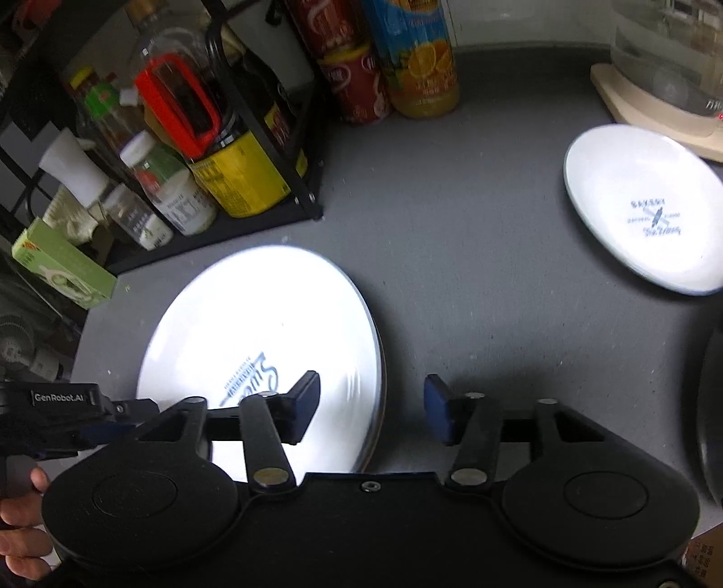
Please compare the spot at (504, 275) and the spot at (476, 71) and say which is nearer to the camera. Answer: Looks like the spot at (504, 275).
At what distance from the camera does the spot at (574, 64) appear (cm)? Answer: I'd estimate 28.6 cm.
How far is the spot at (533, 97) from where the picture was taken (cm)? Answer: 29.8 cm.
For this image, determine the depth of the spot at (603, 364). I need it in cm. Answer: About 16.9 cm from the camera.
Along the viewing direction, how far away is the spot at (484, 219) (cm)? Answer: The depth is 24.4 cm.
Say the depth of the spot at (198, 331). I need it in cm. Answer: Roughly 25.0 cm from the viewpoint.
